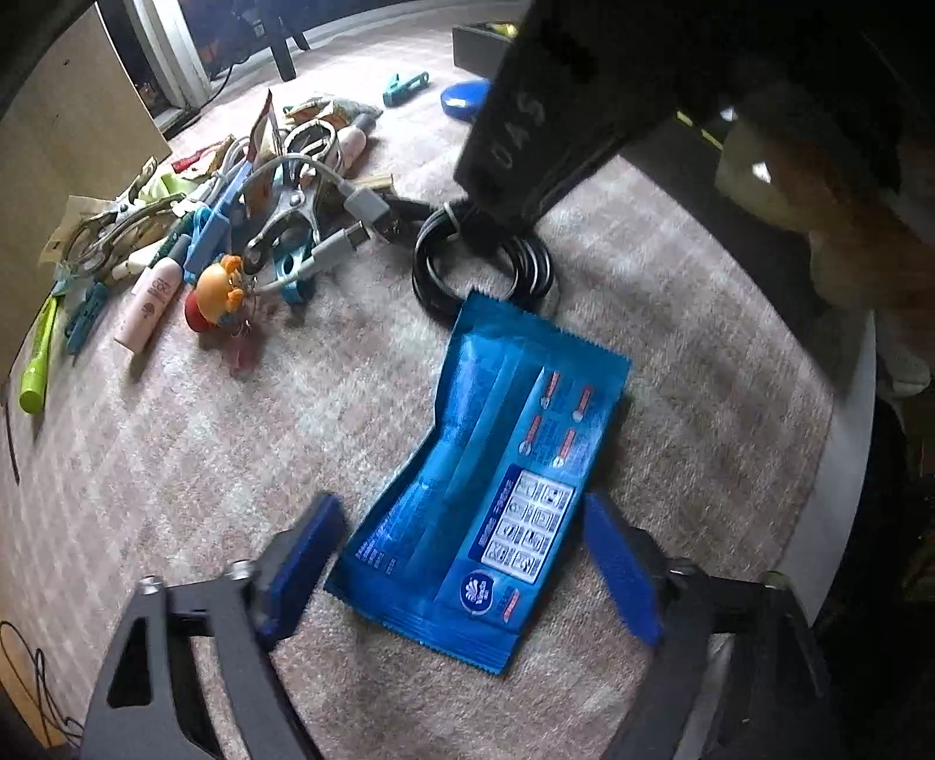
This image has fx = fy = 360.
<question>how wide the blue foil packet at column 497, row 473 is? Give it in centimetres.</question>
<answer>5.4</answer>
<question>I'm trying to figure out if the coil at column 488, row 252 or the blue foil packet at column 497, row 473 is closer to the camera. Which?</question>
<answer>blue foil packet</answer>
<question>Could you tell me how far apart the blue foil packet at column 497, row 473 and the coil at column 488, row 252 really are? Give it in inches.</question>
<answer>3.6</answer>
